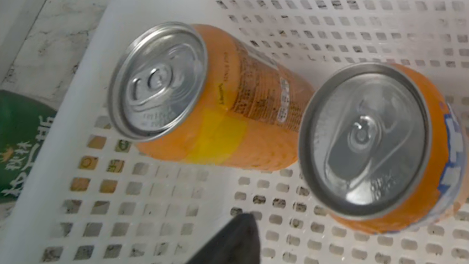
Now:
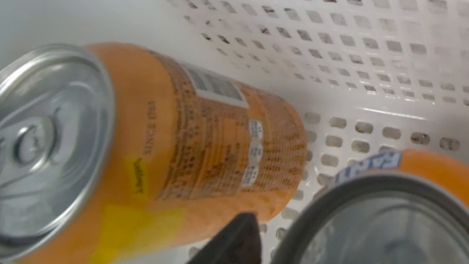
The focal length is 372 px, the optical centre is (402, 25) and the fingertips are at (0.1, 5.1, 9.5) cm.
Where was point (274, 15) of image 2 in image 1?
[294, 6]
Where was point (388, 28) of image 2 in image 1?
[369, 7]
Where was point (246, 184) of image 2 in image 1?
[280, 120]
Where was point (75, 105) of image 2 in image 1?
[182, 56]
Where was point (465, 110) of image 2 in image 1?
[432, 70]
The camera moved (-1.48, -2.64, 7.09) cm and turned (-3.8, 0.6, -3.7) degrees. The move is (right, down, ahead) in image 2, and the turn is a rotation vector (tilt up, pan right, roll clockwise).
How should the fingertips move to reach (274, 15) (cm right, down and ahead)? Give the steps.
Match in image 1: (294, 6)
Lens distortion: small
Without the rotation = (294, 6) rotated by (3.8, -0.6, 3.7) degrees = (291, -26)
Parallax in y = -26 - 15 = -41 px
Pixels from centre = -26 - 25 = -51 px
Depth = (focal length * move down - pixels from centre * move ahead) / parallax = (372 * (-2.64) - (-51) * 7.09) / (-41) = (-982.08 - (-361.59)) / (-41) = -620.49 / (-41) = 15.1 cm
Right of the camera = (x - centre x) * depth / focal length = (274 - 402) * 15.1 / 372 = -5.2 cm
Down from the camera = (y - centre y) * depth / focal length = (15 - 25) * 15.1 / 372 = -0.4 cm
From the fingertips = (right, down, depth) - fingertips = (-5.2, -0.4, 15.1) - (0.1, 5.1, 9.5) = (-5.3, -5.5, 5.6) cm
Would closing now pinch that exact spot? no
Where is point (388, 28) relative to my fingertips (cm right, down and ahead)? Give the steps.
Match in image 1: (369, 7)
Lens distortion: small
Without the rotation = (369, 7) rotated by (3.8, -0.6, 3.7) degrees = (367, -20)
Parallax in y = -20 - 28 = -48 px
Pixels from centre = -20 - 25 = -45 px
Depth = (focal length * move down - pixels from centre * move ahead) / parallax = (372 * (-2.64) - (-45) * 7.09) / (-48) = (-982.08 - (-319.05)) / (-48) = -663.03 / (-48) = 13.8 cm
Right of the camera = (x - centre x) * depth / focal length = (388 - 402) * 13.8 / 372 = -0.5 cm
Down from the camera = (y - centre y) * depth / focal length = (28 - 25) * 13.8 / 372 = 0.1 cm
From the fingertips = (right, down, depth) - fingertips = (-0.5, 0.1, 13.8) - (0.1, 5.1, 9.5) = (-0.6, -5.0, 4.3) cm
Would closing now pinch that exact spot? no
